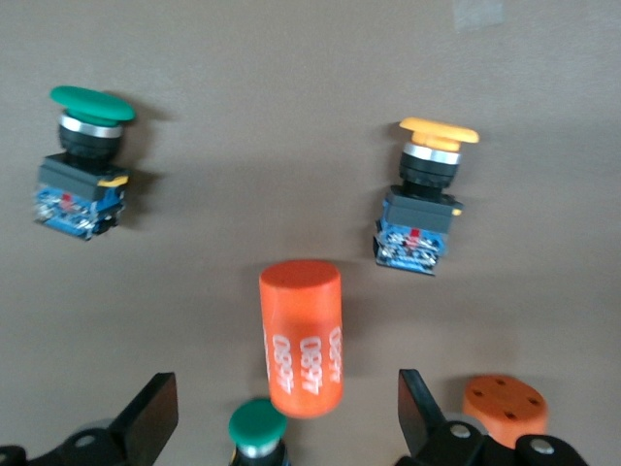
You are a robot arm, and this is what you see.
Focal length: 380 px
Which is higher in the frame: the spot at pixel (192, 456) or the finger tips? the finger tips
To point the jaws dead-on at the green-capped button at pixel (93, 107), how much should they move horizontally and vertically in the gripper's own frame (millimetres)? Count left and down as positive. (103, -126)
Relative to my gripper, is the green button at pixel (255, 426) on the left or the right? left
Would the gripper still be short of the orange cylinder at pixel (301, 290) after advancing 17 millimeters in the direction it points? yes
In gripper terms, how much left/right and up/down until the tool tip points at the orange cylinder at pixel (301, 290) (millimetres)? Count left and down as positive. (-4, -31)
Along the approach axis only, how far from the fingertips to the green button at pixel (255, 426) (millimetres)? 76
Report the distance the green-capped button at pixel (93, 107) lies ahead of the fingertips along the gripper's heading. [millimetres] 39
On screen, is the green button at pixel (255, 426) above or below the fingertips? below
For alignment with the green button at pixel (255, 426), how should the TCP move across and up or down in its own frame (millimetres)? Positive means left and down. (28, 69)
